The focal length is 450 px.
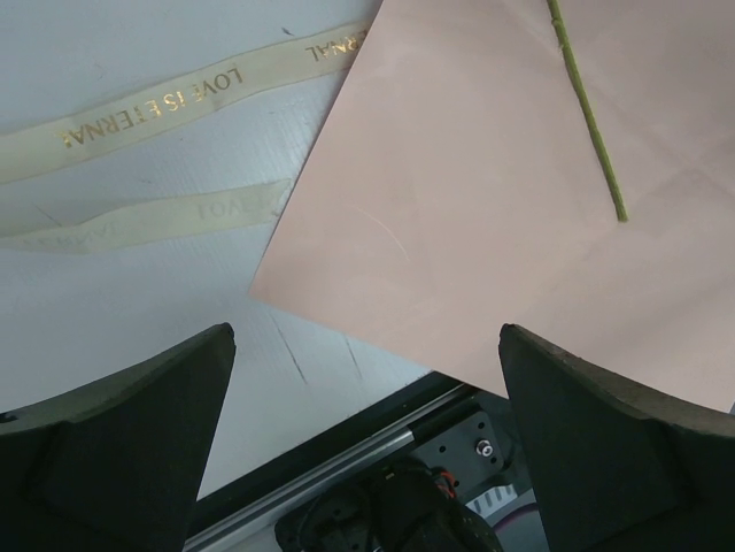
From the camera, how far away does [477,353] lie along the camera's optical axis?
1.243 ft

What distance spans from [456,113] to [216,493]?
1.083 ft

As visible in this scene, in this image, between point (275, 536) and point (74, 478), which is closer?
point (74, 478)

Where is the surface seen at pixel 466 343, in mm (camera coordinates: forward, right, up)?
(373, 80, -50)

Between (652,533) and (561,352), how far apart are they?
49 millimetres

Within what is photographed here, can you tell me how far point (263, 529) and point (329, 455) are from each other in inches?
2.87

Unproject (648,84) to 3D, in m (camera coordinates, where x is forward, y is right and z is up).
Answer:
(0.385, 0.241, 0.171)

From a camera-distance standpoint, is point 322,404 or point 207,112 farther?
point 322,404

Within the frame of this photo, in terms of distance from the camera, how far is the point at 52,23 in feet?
0.794

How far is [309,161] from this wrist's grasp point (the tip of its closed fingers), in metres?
0.185

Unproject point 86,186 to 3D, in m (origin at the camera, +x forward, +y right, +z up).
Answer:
(0.262, -0.166, 0.056)

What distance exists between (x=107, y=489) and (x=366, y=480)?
1.056 feet

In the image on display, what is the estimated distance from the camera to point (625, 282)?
1.378ft

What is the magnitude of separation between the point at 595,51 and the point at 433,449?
1.159 feet

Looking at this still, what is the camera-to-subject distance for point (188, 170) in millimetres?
278

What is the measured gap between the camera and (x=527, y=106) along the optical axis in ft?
1.144

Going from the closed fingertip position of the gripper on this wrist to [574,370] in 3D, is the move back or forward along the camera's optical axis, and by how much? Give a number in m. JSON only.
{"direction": "back", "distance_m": 0.050}

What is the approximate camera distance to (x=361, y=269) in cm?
32.9

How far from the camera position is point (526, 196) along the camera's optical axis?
0.365 metres

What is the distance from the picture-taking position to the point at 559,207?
1.241ft

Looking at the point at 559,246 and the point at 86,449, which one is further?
the point at 559,246

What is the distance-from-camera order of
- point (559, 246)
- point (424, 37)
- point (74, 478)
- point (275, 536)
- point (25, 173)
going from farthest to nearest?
point (559, 246), point (275, 536), point (424, 37), point (25, 173), point (74, 478)

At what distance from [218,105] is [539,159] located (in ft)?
0.806

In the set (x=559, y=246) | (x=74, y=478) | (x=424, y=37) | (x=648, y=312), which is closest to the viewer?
(x=74, y=478)

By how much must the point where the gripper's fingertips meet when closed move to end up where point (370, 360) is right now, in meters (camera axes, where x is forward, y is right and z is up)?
(0.198, 0.002, -0.042)

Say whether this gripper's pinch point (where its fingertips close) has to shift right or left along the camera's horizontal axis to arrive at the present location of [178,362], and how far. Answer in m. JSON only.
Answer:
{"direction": "left", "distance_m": 0.044}

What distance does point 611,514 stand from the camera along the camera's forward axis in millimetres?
80
